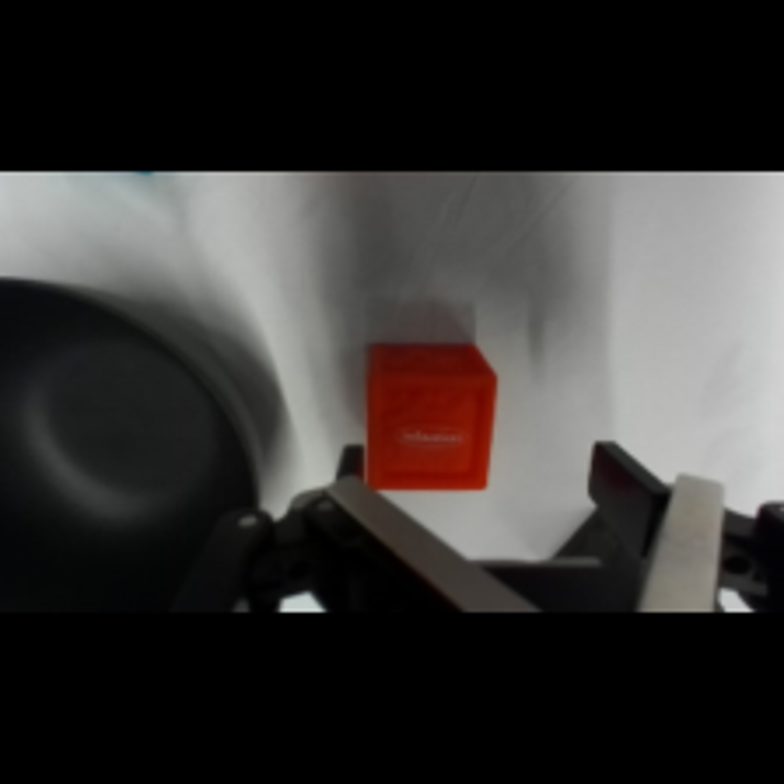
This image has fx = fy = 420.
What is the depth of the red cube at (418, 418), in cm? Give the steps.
Physical size: about 5.5 cm
Opposite edges: (369, 418), (491, 418)
Apparent size = 491 - 369 = 122 px
Distance = focal length * physical size / apparent size = 420 * 5.5 / 122 = 18.9 cm
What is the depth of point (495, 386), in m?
0.184
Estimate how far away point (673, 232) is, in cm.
20.9
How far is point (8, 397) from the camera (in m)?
0.219
